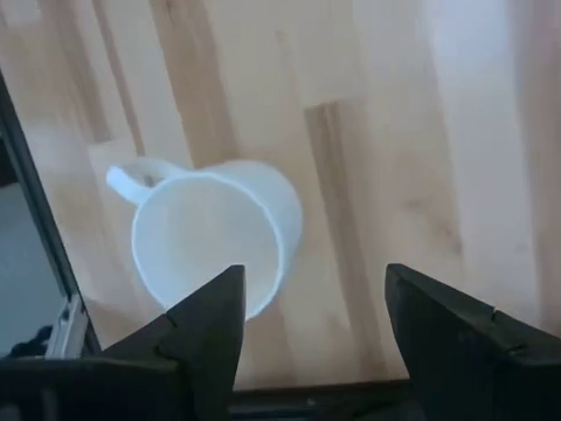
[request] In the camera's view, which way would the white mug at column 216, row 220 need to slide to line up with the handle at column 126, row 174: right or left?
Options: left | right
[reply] left
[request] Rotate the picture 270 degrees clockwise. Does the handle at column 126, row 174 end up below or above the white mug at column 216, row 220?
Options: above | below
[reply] below
